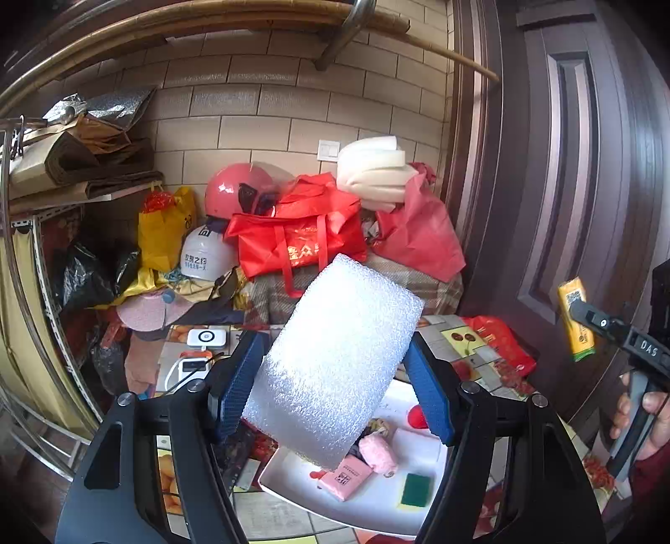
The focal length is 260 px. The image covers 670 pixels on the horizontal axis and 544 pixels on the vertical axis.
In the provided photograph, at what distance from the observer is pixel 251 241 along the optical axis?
68.5 cm

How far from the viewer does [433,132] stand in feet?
3.27

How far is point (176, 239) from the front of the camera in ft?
2.38

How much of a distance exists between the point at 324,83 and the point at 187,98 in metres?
0.55

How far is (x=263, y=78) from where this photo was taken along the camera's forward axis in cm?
76.4

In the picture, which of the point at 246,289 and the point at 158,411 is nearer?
the point at 158,411

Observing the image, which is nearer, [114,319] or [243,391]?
[243,391]

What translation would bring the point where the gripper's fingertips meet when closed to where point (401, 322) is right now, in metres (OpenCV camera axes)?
(0.030, -0.014, -0.025)

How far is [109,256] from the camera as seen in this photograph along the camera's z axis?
2.155 ft

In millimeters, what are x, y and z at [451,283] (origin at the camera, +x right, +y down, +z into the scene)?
(418, 35, 828)

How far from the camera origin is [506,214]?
2.605 ft

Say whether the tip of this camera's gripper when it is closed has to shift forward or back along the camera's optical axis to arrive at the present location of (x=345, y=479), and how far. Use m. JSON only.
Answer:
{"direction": "forward", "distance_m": 0.157}

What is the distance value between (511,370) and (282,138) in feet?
3.61

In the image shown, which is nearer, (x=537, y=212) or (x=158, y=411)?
(x=158, y=411)

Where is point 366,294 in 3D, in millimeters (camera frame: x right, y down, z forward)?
(15, 9, 111)

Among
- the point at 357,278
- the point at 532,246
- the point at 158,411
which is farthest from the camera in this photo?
the point at 532,246

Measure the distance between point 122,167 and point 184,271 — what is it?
0.42 meters

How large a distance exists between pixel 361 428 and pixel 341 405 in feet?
0.04

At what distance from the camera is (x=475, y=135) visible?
77.1 cm

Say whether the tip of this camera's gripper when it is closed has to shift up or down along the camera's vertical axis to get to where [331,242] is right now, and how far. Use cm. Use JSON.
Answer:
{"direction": "up", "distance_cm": 12.2}

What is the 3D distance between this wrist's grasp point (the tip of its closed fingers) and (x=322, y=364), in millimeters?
32

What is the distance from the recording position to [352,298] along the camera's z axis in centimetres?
11.0

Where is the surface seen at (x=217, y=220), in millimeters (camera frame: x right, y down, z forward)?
(-362, -169, 753)

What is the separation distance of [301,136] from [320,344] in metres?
0.98

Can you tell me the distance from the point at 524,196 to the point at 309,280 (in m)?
0.88

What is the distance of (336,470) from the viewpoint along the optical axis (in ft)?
0.99

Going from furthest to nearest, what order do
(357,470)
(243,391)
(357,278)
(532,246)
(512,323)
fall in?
(512,323), (532,246), (357,470), (357,278), (243,391)
